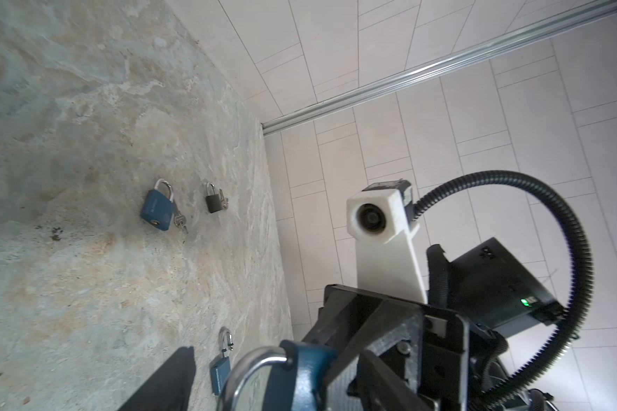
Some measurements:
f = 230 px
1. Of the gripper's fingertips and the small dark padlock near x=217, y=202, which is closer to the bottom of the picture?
the gripper's fingertips
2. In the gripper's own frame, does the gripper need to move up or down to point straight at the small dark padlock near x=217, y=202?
down
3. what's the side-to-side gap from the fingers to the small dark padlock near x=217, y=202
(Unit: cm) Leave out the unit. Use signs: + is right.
-10.2
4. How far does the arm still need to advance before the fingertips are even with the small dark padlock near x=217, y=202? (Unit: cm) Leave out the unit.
33.1
